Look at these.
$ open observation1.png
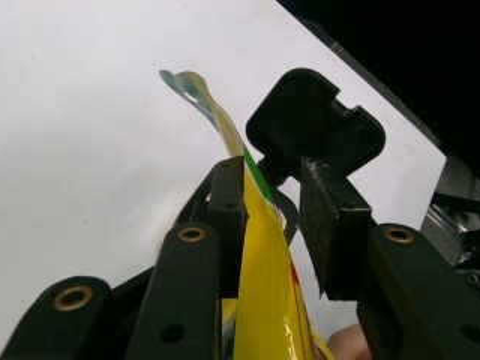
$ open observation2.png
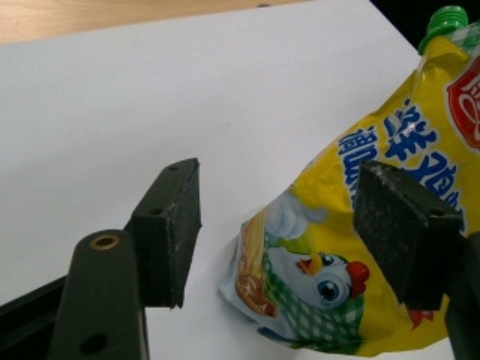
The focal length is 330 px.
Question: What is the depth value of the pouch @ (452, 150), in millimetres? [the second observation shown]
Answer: 132

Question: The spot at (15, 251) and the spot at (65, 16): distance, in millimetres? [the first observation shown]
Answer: 224

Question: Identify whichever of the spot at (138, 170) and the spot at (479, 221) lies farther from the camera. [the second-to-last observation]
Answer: spot at (479, 221)

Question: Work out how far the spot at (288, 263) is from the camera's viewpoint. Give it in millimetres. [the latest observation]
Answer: 169

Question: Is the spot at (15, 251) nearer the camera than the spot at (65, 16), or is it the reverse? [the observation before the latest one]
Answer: spot at (15, 251)

